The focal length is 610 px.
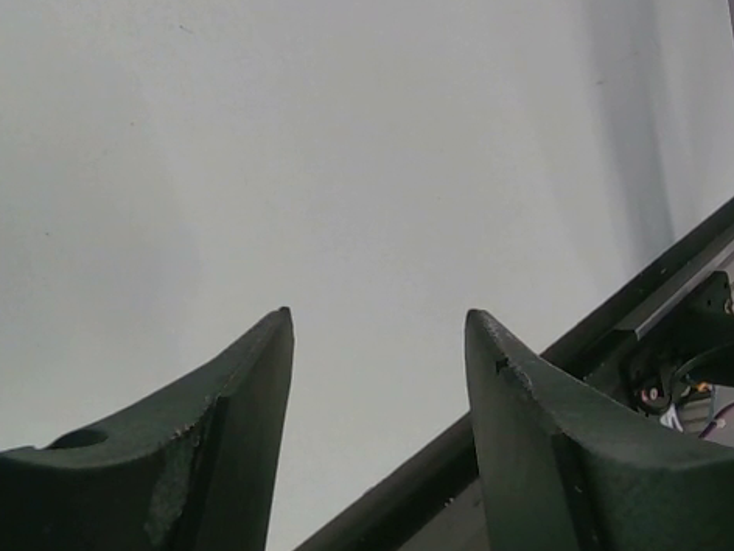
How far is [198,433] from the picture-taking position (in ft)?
0.255

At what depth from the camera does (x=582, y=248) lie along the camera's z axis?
0.460 meters

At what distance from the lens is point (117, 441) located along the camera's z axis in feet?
0.237

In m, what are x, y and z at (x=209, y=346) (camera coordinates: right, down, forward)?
(-0.072, 0.032, 0.278)

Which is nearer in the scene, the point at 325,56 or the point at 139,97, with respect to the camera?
the point at 139,97

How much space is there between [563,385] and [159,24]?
0.786 ft

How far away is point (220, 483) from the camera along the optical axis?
85mm

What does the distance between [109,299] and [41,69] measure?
0.309 feet

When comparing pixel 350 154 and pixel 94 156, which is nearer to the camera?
pixel 94 156

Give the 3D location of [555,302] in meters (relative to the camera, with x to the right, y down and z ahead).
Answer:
(0.139, 0.020, 0.443)

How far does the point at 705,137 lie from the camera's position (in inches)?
23.13

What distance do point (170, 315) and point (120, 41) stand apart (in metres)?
0.118

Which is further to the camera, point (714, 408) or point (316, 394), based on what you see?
point (714, 408)

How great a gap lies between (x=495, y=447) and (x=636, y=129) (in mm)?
473

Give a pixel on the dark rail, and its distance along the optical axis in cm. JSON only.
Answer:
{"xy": [657, 301], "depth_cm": 51.8}

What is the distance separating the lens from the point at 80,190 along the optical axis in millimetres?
242

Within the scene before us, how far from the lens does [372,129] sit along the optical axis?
33.1cm

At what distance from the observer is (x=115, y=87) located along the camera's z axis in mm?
249
